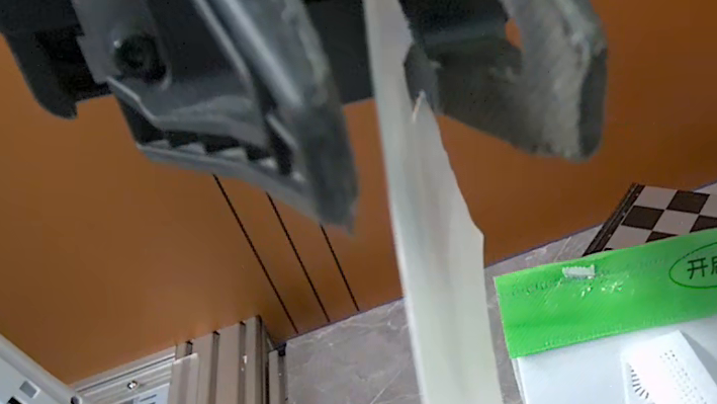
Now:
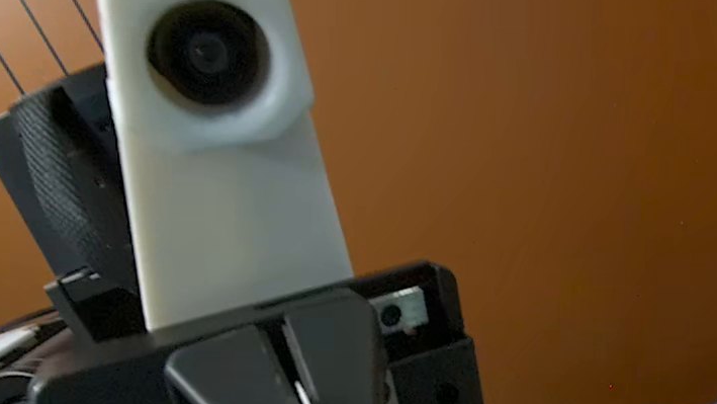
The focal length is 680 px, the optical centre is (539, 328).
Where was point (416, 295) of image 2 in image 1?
moved
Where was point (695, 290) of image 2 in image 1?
[706, 60]
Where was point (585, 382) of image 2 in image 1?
hidden
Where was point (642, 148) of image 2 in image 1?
out of view
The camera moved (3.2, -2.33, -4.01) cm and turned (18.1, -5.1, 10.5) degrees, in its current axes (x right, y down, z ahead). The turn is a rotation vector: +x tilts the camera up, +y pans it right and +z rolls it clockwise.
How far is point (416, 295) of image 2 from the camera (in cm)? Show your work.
Match in image 1: it moved, so can't triangulate
Estimated depth ≈ 18.6 cm
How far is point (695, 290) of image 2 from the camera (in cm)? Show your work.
Match in image 1: (706, 60)
Lens distortion: small, but non-square pixels can throw off triangulation
Estimated depth ≈ 82.4 cm
